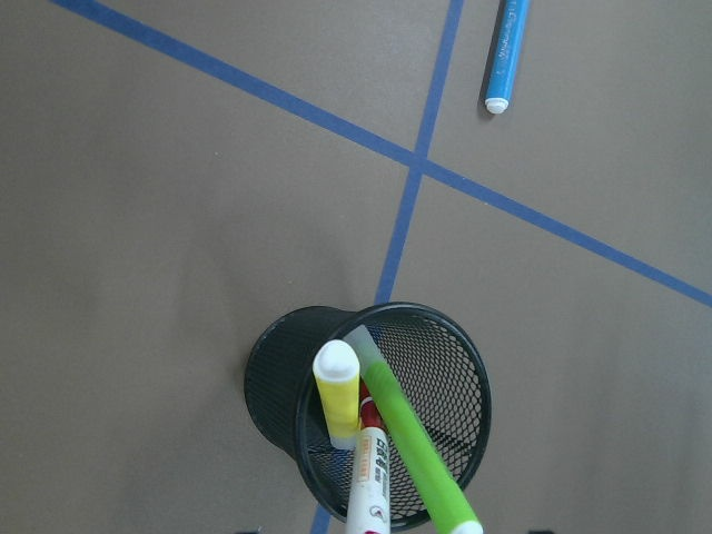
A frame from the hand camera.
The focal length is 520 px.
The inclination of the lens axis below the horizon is 65°.
